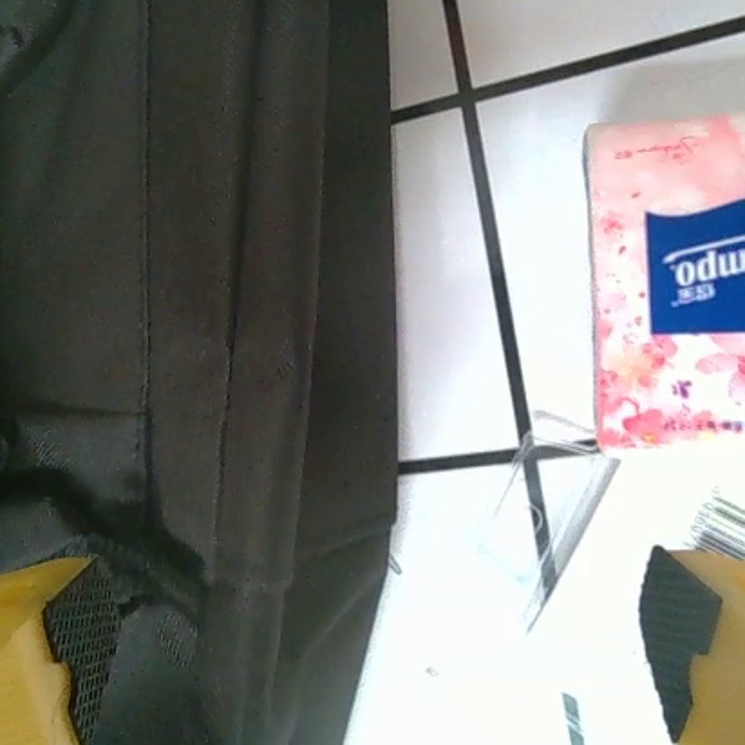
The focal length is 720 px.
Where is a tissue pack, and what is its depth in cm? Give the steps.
Pixel: (726, 330)
Opposite edges: (707, 118), (730, 441)
Span in the image = √((730 - 707)² + (441 - 118)²) = 324 px
Physical span ≈ 7.0 cm
Depth = focal length · physical span / span in the image = 720 · 7.0 / 324 = 15.6 cm
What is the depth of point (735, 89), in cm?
17.8
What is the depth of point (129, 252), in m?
0.19
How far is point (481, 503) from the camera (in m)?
0.20
